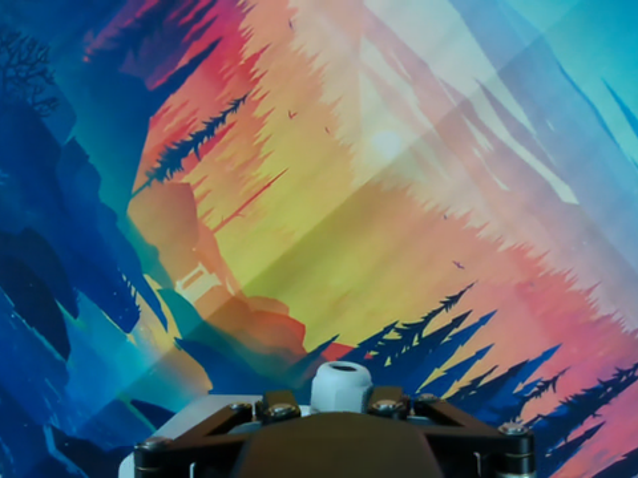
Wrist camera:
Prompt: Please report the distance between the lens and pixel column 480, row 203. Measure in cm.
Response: around 41 cm

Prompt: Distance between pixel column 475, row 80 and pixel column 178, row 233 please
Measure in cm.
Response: around 24 cm

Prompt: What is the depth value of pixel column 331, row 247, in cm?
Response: around 43 cm

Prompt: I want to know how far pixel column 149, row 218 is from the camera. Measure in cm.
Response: around 44 cm

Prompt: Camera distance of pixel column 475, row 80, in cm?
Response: around 41 cm

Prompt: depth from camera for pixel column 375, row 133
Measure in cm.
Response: around 42 cm

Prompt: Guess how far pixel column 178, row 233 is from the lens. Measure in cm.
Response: around 44 cm

